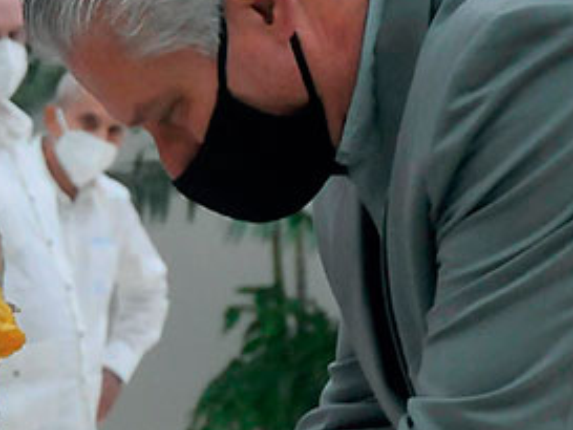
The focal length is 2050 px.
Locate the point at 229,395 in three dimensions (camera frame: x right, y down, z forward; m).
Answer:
(-0.24, 0.76, 8.64)

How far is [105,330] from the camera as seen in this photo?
20.9ft

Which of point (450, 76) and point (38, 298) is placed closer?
point (450, 76)

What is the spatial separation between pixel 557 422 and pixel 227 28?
468 mm

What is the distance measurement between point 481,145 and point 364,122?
0.62 ft

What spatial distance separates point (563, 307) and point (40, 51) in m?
0.63

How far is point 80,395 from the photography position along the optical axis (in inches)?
195

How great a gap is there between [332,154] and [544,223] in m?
0.34

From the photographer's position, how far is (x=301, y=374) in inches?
335

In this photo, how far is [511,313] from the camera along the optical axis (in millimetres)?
1704

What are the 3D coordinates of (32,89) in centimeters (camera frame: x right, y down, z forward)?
(-102, -50, 821)

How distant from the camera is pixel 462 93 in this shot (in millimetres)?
1773

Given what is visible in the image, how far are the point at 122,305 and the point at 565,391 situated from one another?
15.7 feet

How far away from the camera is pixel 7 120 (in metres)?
4.90

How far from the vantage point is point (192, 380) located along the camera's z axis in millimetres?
9115

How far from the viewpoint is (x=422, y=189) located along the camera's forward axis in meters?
1.80

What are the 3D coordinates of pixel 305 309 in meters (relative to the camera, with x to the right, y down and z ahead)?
(0.08, 0.40, 8.74)

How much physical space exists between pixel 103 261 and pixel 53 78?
2.20 m

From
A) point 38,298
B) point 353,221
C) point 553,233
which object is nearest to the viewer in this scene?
point 553,233

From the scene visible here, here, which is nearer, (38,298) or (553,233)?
(553,233)

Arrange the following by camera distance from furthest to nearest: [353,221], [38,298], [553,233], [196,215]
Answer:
[196,215] > [38,298] > [353,221] > [553,233]

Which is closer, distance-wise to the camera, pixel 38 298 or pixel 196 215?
pixel 38 298

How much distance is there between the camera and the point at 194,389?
9.11 meters
